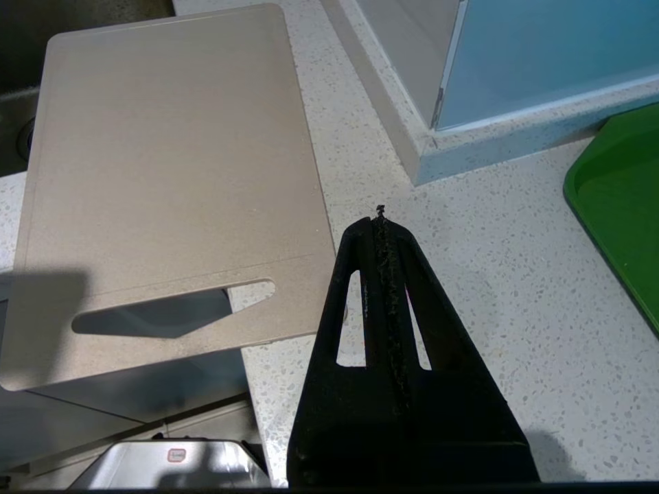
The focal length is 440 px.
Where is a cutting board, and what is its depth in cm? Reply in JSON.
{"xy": [169, 171], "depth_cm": 38.9}
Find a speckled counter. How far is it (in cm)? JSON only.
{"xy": [498, 287], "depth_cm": 33.6}
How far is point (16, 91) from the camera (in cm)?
71.6
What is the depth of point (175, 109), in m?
0.420
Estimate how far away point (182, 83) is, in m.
0.435
